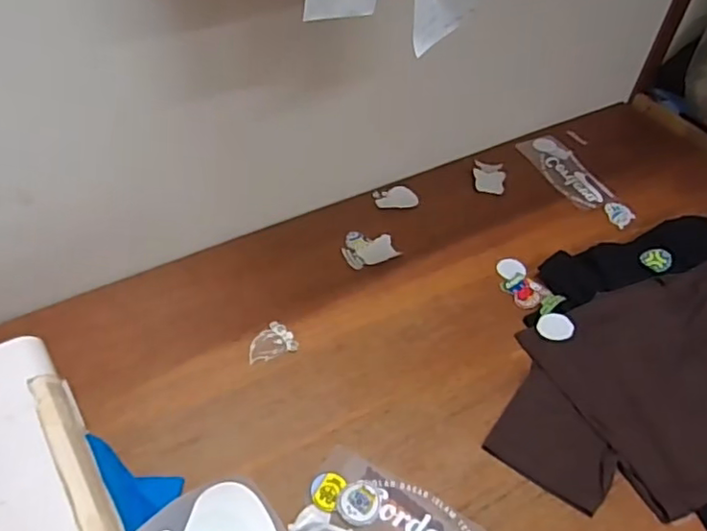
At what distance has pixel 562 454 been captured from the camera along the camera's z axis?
893mm

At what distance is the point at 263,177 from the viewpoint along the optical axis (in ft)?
3.657

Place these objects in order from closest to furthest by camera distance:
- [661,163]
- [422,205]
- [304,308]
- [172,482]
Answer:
[172,482]
[304,308]
[422,205]
[661,163]

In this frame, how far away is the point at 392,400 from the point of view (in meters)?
0.918

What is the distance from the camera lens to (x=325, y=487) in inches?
32.42

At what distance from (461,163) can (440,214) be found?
19.9 centimetres

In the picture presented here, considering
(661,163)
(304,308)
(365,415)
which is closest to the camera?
(365,415)

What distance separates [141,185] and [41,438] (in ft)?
1.657

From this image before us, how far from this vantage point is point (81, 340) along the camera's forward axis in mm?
933

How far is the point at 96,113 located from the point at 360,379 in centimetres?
58.7

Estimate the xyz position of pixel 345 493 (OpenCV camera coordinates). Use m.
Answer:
(-0.011, 0.311, 0.820)

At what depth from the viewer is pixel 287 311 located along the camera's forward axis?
101.7cm

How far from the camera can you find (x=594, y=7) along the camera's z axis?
4.686 ft

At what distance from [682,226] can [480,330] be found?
1.609 feet

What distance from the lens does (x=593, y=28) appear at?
57.73 inches

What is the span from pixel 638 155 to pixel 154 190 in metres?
1.139

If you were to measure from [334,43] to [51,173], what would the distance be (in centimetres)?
50.0

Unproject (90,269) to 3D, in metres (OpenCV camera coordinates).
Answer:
(-0.457, 0.008, 1.053)

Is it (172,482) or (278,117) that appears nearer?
(172,482)

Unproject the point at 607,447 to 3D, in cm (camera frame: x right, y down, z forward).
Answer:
(37.3, 26.8, 88.3)

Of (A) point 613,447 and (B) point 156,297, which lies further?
(B) point 156,297

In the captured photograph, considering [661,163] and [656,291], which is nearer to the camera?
[656,291]

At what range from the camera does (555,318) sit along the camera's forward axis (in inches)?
41.15
